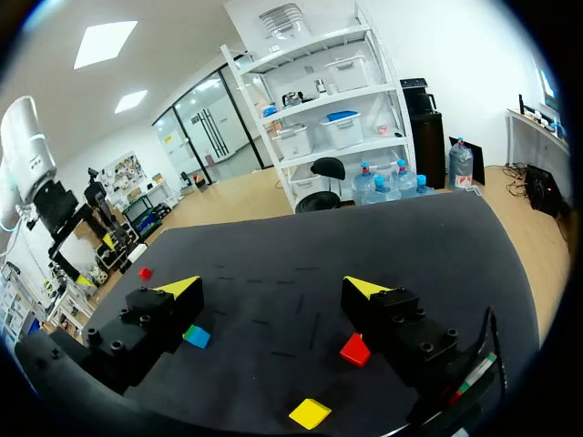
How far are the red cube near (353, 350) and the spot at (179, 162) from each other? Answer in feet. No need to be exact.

around 16 ft

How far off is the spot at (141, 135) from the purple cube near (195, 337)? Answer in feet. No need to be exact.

around 16 ft

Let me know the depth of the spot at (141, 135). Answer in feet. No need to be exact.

around 12 ft

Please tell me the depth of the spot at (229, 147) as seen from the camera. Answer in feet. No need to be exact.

around 12 ft

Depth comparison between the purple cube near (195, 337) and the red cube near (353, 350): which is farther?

the purple cube

